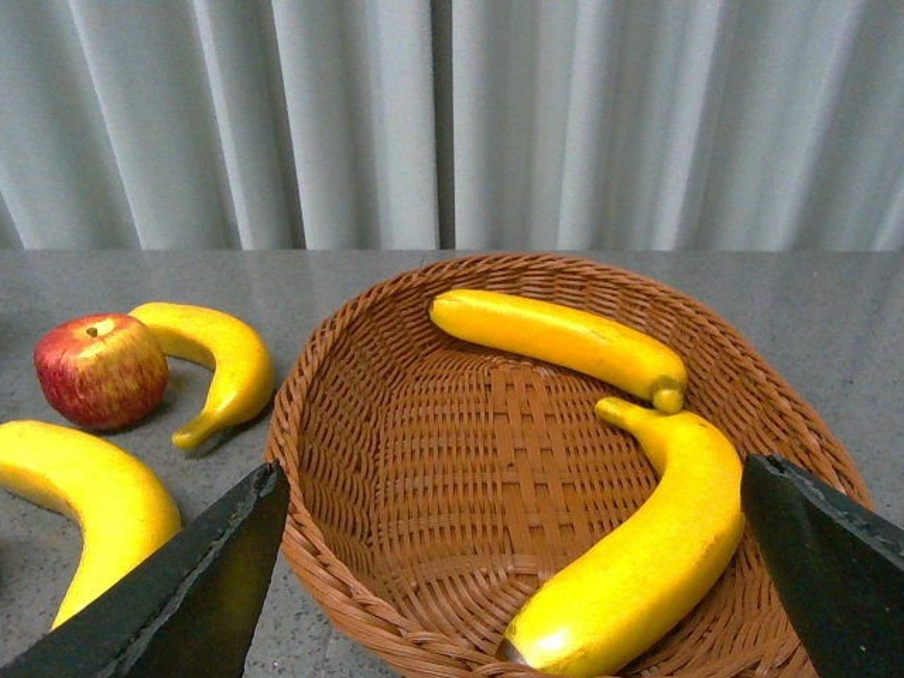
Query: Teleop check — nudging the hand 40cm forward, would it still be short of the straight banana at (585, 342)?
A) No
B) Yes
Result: A
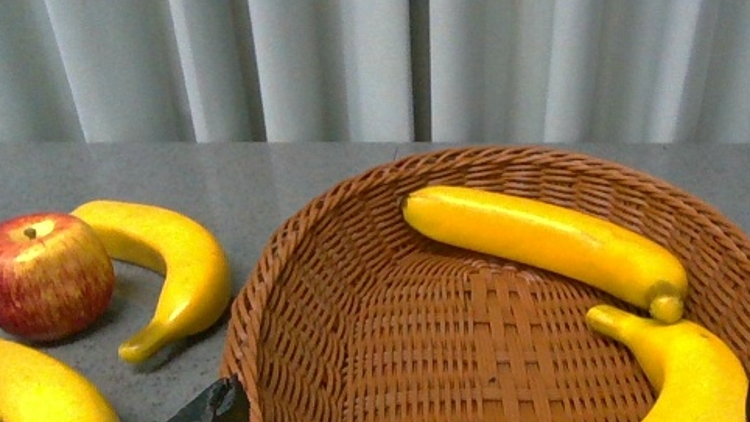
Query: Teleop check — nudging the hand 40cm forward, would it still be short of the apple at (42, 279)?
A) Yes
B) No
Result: B
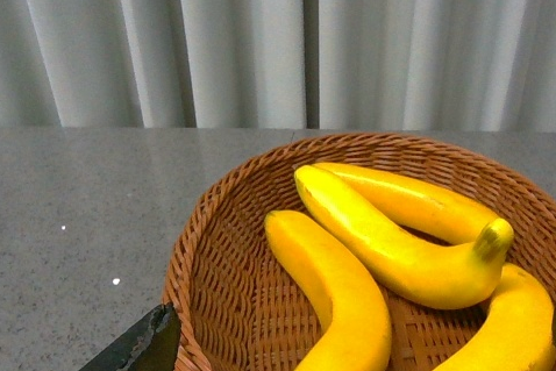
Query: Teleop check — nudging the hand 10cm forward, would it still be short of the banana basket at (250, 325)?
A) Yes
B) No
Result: A
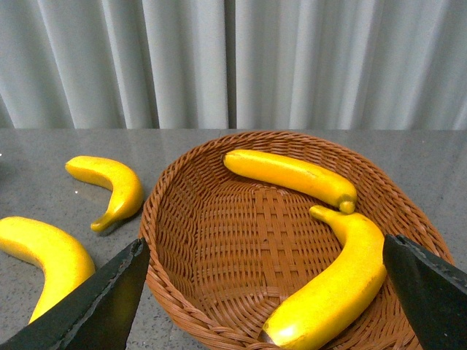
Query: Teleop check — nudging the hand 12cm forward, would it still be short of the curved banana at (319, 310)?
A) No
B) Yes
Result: A
